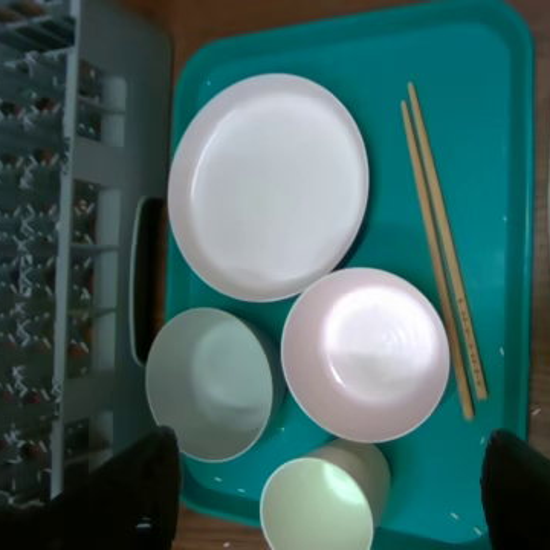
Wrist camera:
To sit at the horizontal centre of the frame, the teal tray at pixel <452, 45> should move left.
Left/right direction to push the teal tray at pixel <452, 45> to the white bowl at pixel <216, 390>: left.
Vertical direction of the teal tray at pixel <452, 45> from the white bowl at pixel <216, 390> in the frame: up
